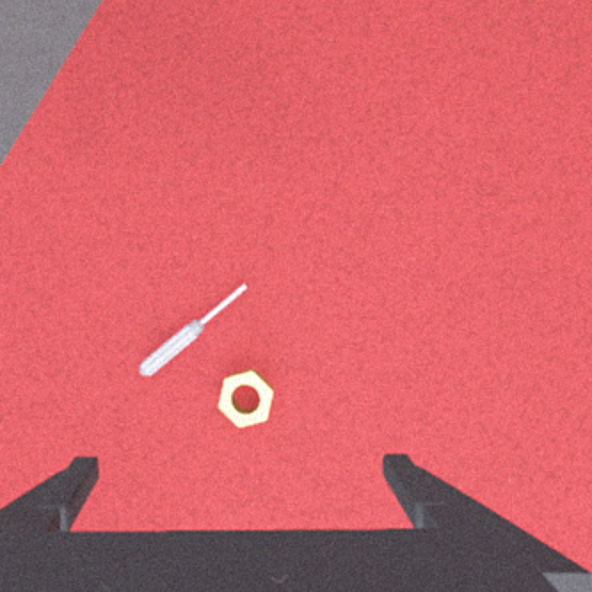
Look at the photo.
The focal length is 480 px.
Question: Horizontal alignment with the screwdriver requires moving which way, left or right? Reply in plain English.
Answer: To bring the tool in line with the screwdriver, nudge it left.

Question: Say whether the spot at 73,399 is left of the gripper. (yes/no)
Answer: Yes.

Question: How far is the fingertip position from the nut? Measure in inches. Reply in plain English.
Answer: Distance from the fingertips to the nut: 8.9 in.

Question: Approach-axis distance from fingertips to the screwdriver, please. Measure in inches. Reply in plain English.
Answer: Projected onto the approach axis, the distance from the fingertips to the screwdriver comes to 9.1 in.

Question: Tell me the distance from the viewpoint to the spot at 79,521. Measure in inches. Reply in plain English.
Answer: The spot at 79,521 appears at a camera distance of 16.2 in.

